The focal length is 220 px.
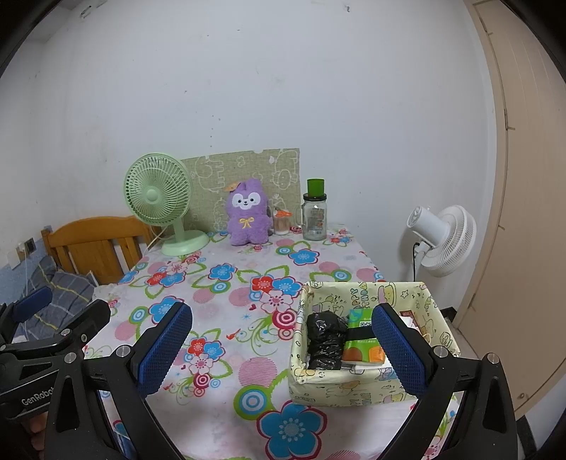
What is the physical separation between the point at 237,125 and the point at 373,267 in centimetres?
62.7

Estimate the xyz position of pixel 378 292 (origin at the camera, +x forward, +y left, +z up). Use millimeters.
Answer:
(306, -149, -76)

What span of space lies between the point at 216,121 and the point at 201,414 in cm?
80.0

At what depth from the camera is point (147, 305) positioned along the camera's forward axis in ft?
1.396

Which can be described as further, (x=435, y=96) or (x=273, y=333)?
(x=435, y=96)

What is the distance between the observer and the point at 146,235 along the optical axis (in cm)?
77.3

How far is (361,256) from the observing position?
23.02 inches

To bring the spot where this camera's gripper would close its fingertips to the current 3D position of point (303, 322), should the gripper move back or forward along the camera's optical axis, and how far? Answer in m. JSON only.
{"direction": "forward", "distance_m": 0.124}

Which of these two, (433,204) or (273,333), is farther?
(433,204)

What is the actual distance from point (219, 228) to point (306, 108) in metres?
0.551

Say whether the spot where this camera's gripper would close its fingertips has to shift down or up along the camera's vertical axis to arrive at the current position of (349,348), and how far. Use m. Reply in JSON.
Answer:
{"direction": "down", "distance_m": 0.096}

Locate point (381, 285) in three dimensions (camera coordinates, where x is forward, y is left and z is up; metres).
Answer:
(0.304, -0.152, -0.065)

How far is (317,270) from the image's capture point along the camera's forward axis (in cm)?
53.5

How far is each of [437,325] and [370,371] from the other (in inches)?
5.14

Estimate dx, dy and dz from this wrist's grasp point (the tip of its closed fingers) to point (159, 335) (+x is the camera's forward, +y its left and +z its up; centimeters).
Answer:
(-5.2, 5.3, -0.4)

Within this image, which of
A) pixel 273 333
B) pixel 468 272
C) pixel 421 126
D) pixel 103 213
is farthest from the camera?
pixel 468 272

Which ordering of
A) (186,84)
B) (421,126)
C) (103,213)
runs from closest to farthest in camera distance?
(186,84) < (421,126) < (103,213)

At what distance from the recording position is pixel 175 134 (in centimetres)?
66.0

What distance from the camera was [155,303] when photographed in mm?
431

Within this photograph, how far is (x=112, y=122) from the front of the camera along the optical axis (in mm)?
594

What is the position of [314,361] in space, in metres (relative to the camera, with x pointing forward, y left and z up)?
(0.245, -0.042, -0.151)

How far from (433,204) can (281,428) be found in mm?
996

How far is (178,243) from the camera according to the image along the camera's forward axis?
2.229 ft

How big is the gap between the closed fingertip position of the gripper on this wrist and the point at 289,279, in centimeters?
38.4

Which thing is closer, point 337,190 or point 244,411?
point 244,411

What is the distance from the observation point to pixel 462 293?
105.0 centimetres

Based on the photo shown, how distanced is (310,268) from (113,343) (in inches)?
19.64
